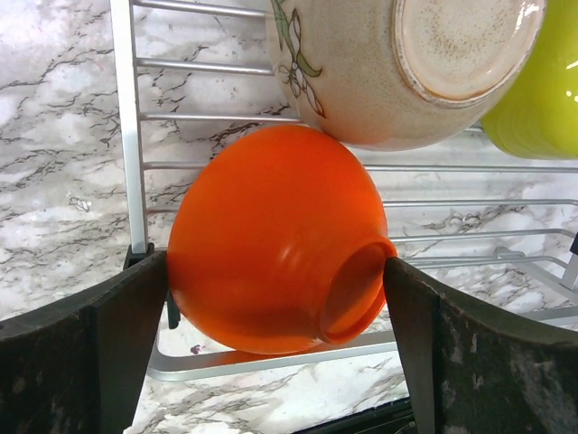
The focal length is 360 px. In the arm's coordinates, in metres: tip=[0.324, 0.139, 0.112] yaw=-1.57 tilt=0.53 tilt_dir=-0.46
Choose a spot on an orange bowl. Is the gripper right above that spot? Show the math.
Orange bowl: pixel (271, 244)
Going straight down, the gripper lands at: (277, 266)
Error right in the image ≈ -0.006 m
Error up in the image ≈ 0.021 m
Image right, in the arm's axes = (cos(yaw), sin(yaw)) = (cos(-1.57), sin(-1.57)) = (0.001, -1.000)
Image up, in the arm's axes = (-sin(yaw), cos(yaw)) = (1.000, 0.001)
Move = error right × image right + error up × image up = -0.006 × (0.001, -1.000) + 0.021 × (1.000, 0.001) = (0.021, 0.006) m
Target = tip + move = (0.324, 0.139) + (0.021, 0.006) = (0.345, 0.145) m
Distance to move = √(0.021² + 0.006²) = 0.022 m
Lined up (within 0.02 m)? 0.022 ≥ 0.02, so no
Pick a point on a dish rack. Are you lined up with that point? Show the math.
Dish rack: pixel (126, 136)
Going straight down, the gripper lands at: (277, 266)
Error right in the image ≈ -0.055 m
Error up in the image ≈ 0.052 m
Image right, in the arm's axes = (cos(yaw), sin(yaw)) = (cos(-1.57), sin(-1.57)) = (0.001, -1.000)
Image up, in the arm's axes = (-sin(yaw), cos(yaw)) = (1.000, 0.001)
Move = error right × image right + error up × image up = -0.055 × (0.001, -1.000) + 0.052 × (1.000, 0.001) = (0.052, 0.055) m
Target = tip + move = (0.324, 0.139) + (0.052, 0.055) = (0.376, 0.194) m
Distance to move = √(0.052² + 0.055²) = 0.076 m
Lined up (within 0.02 m)? 0.076 ≥ 0.02, so no
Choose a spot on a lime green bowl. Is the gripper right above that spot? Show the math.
Lime green bowl: pixel (542, 99)
Going straight down, the gripper lands at: (277, 266)
Error right in the image ≈ 0.138 m
Error up in the image ≈ 0.060 m
Image right, in the arm's axes = (cos(yaw), sin(yaw)) = (cos(-1.57), sin(-1.57)) = (0.001, -1.000)
Image up, in the arm's axes = (-sin(yaw), cos(yaw)) = (1.000, 0.001)
Move = error right × image right + error up × image up = 0.138 × (0.001, -1.000) + 0.060 × (1.000, 0.001) = (0.060, -0.138) m
Target = tip + move = (0.324, 0.139) + (0.060, -0.138) = (0.384, 0.001) m
Distance to move = √(0.060² + (-0.138)²) = 0.150 m
Lined up (within 0.02 m)? 0.150 ≥ 0.02, so no
